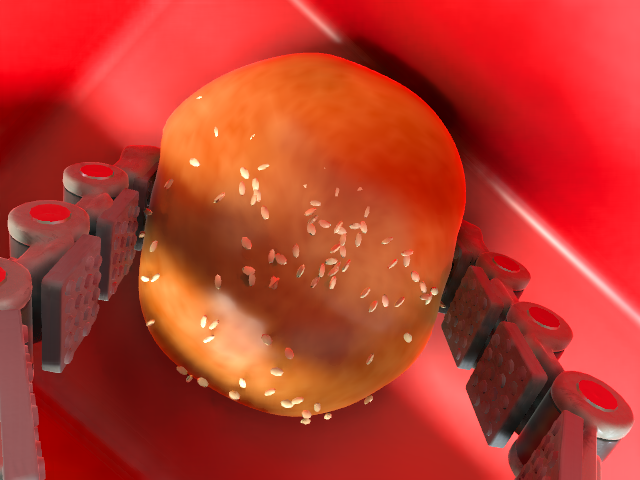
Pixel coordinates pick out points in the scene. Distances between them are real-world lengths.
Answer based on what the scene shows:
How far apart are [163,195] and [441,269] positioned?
0.076 m

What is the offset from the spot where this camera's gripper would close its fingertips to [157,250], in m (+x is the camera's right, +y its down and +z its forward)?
(-0.037, 0.005, -0.020)

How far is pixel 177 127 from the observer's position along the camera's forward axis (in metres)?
0.129

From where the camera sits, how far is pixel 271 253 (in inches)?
4.76

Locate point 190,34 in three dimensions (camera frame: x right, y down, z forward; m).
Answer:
(-0.045, -0.072, 0.174)

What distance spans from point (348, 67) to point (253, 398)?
94mm

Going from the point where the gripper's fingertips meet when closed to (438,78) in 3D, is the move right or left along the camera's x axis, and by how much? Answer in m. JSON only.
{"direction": "right", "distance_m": 0.042}

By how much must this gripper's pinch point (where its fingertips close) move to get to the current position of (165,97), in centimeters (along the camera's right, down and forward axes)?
(-4.9, -4.8, 2.5)

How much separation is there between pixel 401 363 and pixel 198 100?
91 millimetres

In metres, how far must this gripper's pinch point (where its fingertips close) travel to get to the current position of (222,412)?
0.076

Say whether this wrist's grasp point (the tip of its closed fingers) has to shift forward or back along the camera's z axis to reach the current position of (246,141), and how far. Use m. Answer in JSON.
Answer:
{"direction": "back", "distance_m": 0.027}

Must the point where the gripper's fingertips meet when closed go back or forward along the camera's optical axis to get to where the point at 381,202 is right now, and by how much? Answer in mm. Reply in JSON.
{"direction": "back", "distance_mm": 24}

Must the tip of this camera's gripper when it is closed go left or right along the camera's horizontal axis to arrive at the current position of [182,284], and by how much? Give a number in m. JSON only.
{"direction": "left", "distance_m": 0.030}

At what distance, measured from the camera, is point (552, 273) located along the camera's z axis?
18.1 cm

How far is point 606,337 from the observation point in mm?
182

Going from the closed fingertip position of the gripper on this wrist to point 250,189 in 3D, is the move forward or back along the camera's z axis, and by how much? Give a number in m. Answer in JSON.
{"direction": "back", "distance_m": 0.029}

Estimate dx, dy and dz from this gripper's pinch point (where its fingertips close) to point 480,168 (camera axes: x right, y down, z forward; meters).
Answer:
(0.062, -0.024, 0.028)

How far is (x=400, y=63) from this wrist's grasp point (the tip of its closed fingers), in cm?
6.7

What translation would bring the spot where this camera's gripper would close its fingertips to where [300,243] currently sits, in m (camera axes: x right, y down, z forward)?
(0.000, 0.003, -0.026)

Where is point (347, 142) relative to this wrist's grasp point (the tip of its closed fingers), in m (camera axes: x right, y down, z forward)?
(0.012, -0.022, -0.025)
